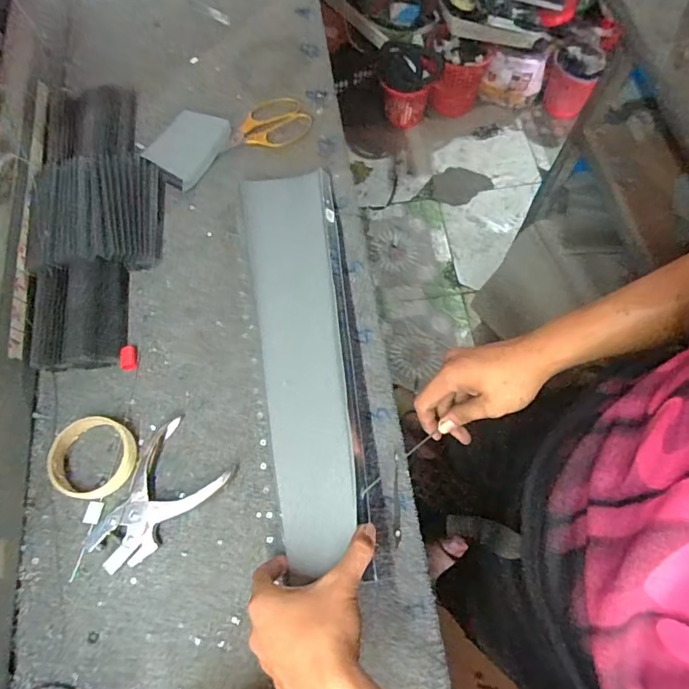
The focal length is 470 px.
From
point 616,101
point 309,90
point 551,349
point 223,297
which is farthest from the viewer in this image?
point 616,101

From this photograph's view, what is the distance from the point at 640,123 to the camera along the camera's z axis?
2.671ft

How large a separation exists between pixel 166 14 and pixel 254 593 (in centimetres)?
90.1

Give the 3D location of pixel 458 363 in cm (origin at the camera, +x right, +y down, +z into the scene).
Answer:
(11.6, 1.9, 48.7)

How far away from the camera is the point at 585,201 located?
39.77 inches

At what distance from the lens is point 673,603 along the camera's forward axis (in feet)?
0.793

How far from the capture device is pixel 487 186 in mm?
1732

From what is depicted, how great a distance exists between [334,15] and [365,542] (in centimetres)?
182.5

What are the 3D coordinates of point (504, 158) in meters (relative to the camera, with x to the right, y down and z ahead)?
(0.600, -0.699, 1.782)

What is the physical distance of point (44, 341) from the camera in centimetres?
55.4

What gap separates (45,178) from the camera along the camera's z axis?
1.982ft

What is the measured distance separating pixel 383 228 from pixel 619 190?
3.056 feet

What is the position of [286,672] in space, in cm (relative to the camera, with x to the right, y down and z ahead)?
(-4.4, 24.5, 35.5)

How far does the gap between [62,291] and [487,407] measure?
502 millimetres

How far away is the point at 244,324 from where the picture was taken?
23.12 inches

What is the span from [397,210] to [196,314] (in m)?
1.249

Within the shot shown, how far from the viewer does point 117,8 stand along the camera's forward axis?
803 mm

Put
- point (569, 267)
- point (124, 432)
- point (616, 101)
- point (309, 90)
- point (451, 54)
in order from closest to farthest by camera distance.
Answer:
point (124, 432) < point (309, 90) < point (616, 101) < point (569, 267) < point (451, 54)

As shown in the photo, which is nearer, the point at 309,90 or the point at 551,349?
the point at 551,349

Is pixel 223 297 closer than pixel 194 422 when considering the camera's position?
No

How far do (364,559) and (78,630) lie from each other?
0.300 m

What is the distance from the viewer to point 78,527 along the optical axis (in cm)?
50.4

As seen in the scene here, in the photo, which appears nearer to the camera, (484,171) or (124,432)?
(124,432)
